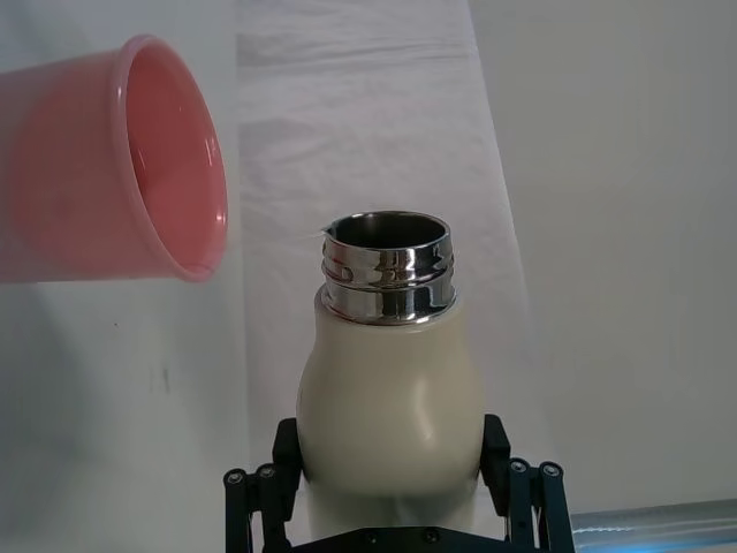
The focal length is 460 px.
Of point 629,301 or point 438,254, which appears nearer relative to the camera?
point 438,254

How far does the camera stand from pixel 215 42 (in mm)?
454

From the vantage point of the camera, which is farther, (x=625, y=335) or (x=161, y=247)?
(x=625, y=335)

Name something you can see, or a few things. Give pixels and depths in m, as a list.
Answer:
- thermos [388, 425]: 0.141 m

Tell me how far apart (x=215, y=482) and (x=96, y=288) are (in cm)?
18.3

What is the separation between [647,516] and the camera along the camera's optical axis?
2.167ft

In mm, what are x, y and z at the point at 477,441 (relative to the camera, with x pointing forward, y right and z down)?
(155, 36, 54)

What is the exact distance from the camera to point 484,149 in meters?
0.564

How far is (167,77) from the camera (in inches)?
5.23

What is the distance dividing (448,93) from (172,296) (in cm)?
45.0

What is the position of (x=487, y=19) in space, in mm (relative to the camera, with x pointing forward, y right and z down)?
(787, 202, -464)

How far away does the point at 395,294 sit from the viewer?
133 mm

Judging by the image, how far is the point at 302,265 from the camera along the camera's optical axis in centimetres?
52.9

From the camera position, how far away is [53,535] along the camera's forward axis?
17.1 cm

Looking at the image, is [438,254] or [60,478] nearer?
[438,254]

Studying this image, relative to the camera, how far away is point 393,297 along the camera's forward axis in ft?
0.437

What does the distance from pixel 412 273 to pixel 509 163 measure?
744mm

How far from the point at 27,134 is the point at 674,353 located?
85.2 centimetres
